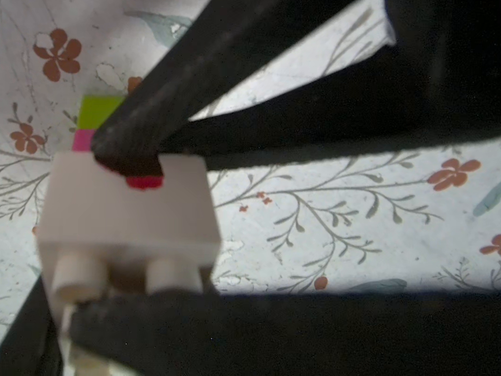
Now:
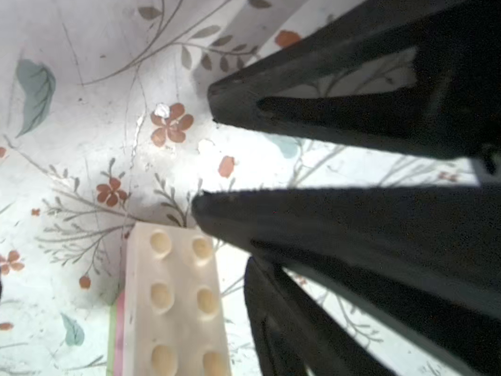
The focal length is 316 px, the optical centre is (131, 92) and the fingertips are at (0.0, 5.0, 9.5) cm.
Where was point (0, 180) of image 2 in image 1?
out of view
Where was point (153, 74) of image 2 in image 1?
[18, 1]
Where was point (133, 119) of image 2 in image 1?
[17, 57]
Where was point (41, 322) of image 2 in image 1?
[14, 275]
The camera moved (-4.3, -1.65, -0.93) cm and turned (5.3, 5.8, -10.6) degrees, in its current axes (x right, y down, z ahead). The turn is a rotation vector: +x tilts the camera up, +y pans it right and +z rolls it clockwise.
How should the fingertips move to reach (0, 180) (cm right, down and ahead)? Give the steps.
In image 1: out of view, so can't triangulate
Estimated depth ≈ 11.1 cm
Right of the camera ≈ -4.6 cm
Down from the camera ≈ 2.9 cm
Offset = (right, down, depth) − fingertips = (-4.6, 2.9, 11.1) − (0.0, 5.0, 9.5) = (-4.6, -2.1, 1.6) cm
Between the fingers? no
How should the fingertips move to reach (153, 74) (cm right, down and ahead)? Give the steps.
In image 1: (18, 1)
Lens distortion: small
With the camera's turn undone = (18, 1) rotated by (-5.3, -5.8, 10.6) degrees = (1, 7)
Disparity in x = 1 − 153 = -152 px
Pixels from centre = 1 − 131 = -130 px
Depth = (focal length × move right − pixels from centre × move ahead) ÷ disparity = (316 × (-4.3) − (-130) × (-0.93)) ÷ (-152) = (-1358.8 − 120.9) ÷ (-152) = -1479.7 ÷ (-152) = 9.7 cm
Right of the camera = (x − centre x) × depth ÷ focal length = (153 − 131) × 9.7 ÷ 316 = 0.7 cm
Down from the camera = (y − centre y) × depth ÷ focal length = (74 − 92) × 9.7 ÷ 316 = -0.6 cm
Offset = (right, down, depth) − fingertips = (0.7, -0.6, 9.7) − (0.0, 5.0, 9.5) = (0.7, -5.6, 0.2) cm
Between the fingers? no
